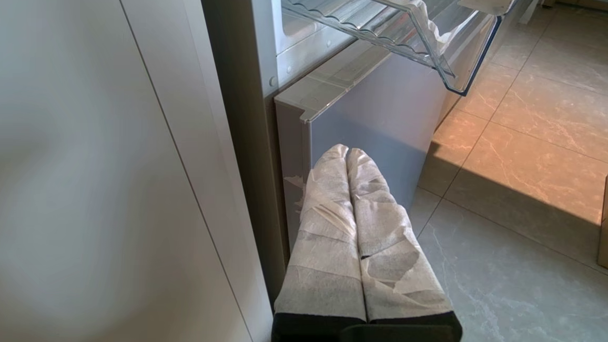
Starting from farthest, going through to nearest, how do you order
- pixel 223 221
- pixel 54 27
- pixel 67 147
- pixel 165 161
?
pixel 223 221 > pixel 165 161 > pixel 67 147 > pixel 54 27

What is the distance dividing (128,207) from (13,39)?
0.16m

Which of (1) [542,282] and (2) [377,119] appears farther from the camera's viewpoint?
(1) [542,282]

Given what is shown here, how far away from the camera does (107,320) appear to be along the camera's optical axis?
1.167 ft

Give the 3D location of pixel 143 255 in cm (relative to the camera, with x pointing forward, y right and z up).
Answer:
(36.0, -16.7, -8.8)

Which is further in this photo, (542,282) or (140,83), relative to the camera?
(542,282)

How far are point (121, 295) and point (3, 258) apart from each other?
133mm

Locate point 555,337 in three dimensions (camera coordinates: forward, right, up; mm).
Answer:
(979, 745, -493)

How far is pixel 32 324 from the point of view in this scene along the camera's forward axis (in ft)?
0.94

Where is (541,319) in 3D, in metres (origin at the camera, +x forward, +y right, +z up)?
(1.014, 0.728, -0.455)

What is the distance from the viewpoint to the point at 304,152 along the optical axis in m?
0.39

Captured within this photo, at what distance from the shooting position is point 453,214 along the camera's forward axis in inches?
50.49

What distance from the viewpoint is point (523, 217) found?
1274mm

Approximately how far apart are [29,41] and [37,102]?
37mm

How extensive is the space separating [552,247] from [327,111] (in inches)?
48.27

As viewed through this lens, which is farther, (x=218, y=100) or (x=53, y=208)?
(x=218, y=100)

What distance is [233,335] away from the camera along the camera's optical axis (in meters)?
0.65

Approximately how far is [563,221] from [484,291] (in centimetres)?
48.0

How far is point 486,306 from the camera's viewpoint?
104.3 cm

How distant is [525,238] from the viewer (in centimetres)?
120.9

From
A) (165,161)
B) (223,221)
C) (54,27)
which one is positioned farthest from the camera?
(223,221)

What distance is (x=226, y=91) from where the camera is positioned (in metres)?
0.40

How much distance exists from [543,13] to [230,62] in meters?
2.98
